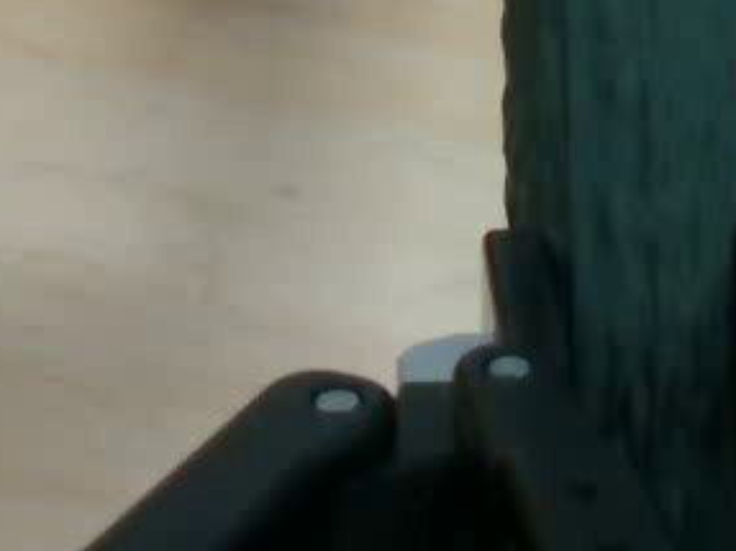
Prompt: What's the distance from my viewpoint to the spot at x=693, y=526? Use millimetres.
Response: Roughly 183mm from the viewpoint.

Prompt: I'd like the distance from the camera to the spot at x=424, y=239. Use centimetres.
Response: I'd estimate 36.8cm.

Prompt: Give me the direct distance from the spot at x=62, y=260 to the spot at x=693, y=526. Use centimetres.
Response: Close to 20.8cm.

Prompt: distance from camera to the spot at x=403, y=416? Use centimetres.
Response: Looks like 15.5cm.

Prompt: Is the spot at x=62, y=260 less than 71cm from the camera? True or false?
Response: True

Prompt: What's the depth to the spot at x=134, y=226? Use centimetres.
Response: Close to 36.1cm.

